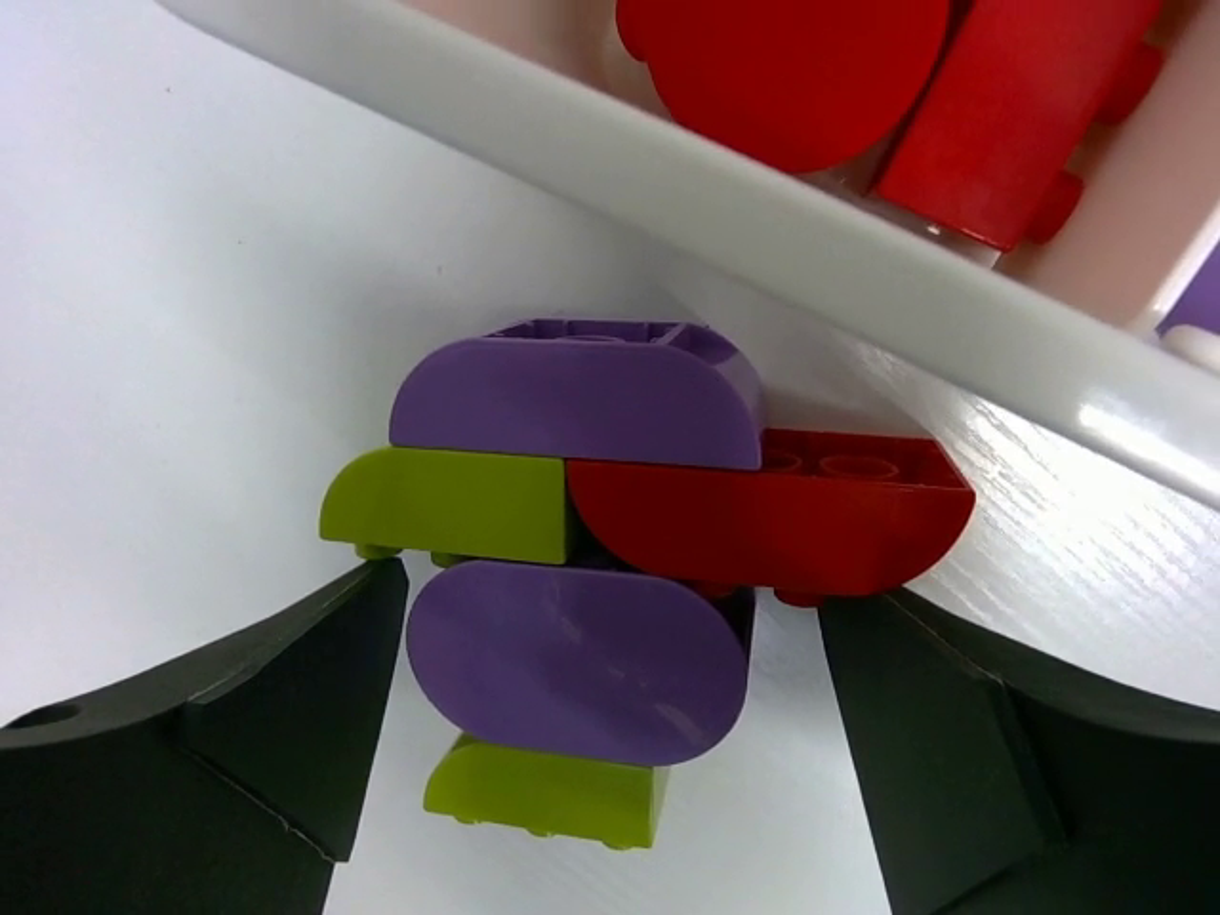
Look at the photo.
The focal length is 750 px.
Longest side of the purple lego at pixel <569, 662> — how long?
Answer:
Approximately 5.7 centimeters
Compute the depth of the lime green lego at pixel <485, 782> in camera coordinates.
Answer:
Approximately 14.3 centimeters
